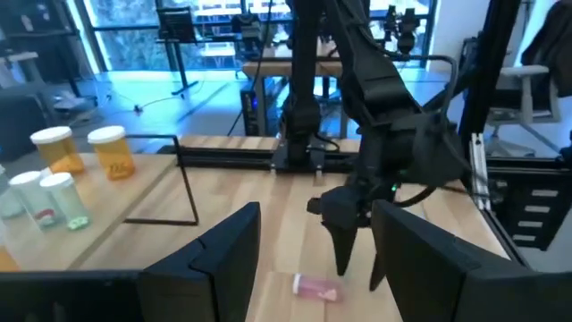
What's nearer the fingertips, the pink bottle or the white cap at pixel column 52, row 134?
pink bottle
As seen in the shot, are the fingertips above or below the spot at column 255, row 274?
above
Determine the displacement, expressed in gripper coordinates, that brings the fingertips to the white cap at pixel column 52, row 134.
341 mm to the left, 42 mm down and 290 mm forward
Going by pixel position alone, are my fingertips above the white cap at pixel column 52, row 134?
no
